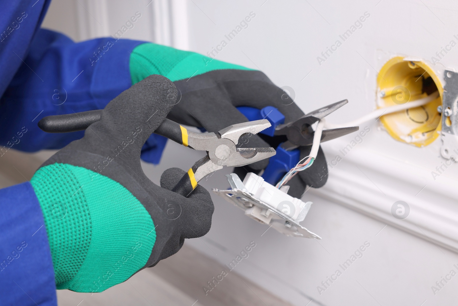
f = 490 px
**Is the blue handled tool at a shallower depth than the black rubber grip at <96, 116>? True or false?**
false

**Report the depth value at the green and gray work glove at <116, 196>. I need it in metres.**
0.329 meters

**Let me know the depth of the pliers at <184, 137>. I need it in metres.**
0.351 meters

